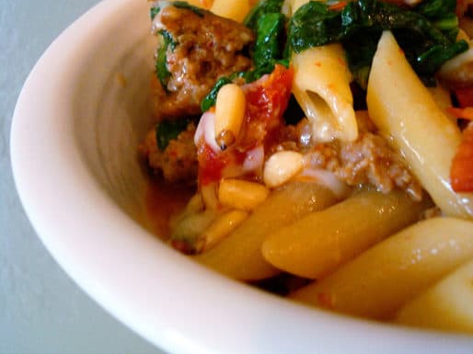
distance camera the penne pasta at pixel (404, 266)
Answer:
0.12m.
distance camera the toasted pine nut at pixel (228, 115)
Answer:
0.15m.
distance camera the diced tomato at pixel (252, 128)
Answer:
0.15m.
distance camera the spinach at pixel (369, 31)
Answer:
0.15m.
